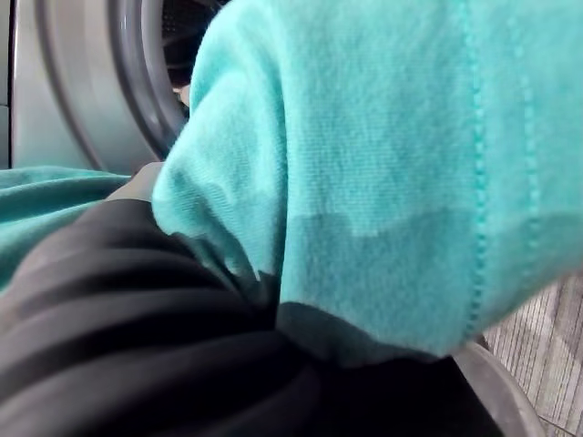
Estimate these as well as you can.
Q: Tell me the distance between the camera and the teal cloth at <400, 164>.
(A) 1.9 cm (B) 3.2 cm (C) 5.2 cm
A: (C) 5.2 cm
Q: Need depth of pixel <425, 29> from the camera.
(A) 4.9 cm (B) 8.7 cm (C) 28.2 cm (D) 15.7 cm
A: (A) 4.9 cm
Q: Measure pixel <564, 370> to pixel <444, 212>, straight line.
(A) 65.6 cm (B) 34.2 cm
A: (A) 65.6 cm
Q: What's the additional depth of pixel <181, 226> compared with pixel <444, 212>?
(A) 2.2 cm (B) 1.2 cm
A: (A) 2.2 cm
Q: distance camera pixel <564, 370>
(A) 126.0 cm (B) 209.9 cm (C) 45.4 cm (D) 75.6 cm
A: (C) 45.4 cm
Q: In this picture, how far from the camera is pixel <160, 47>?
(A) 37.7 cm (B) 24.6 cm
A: (B) 24.6 cm
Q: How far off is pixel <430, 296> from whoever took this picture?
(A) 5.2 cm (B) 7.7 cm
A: (A) 5.2 cm
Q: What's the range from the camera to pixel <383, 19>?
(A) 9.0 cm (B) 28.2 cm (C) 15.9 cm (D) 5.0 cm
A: (D) 5.0 cm
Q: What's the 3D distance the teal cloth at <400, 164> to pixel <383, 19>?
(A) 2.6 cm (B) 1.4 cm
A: (A) 2.6 cm
